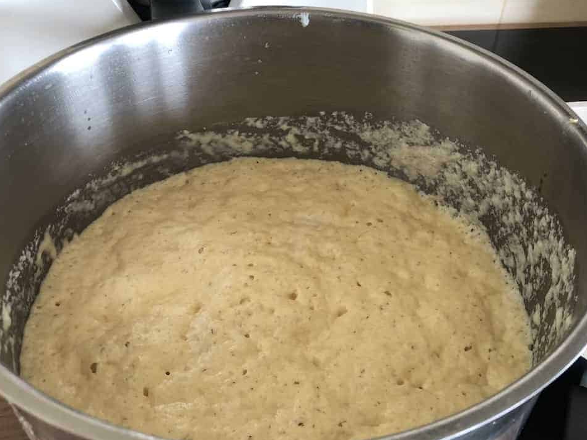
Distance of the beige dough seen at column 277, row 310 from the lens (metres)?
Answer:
0.468 m.
